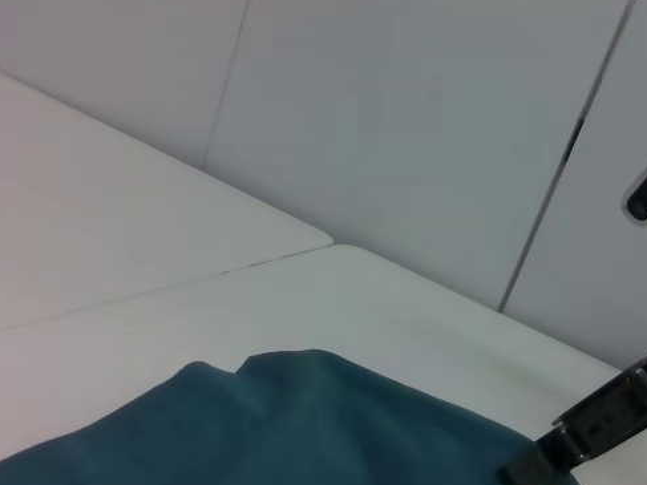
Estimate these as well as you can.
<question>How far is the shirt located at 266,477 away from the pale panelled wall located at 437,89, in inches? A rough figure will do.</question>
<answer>20 in</answer>
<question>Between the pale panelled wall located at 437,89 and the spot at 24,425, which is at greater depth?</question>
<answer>the pale panelled wall located at 437,89</answer>
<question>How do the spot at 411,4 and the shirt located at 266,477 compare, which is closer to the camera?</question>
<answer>the shirt located at 266,477</answer>
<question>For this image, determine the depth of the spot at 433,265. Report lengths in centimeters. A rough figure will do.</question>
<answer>85 cm</answer>
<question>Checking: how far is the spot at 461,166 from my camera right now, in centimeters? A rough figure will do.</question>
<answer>82 cm</answer>
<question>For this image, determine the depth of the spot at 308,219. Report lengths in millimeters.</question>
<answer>912 mm</answer>
